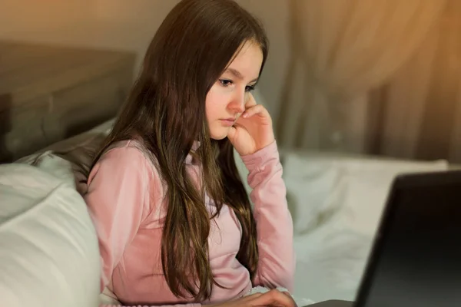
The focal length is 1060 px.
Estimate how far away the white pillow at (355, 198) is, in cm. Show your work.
Edges: (284, 159), (447, 168)
Real span ≈ 34.4 cm
Apparent span = sqrt((447 - 284)^2 + (168 - 159)^2) = 163 px
Depth = focal length * real span / apparent span = 1060 * 34.4 / 163 = 223.7 cm
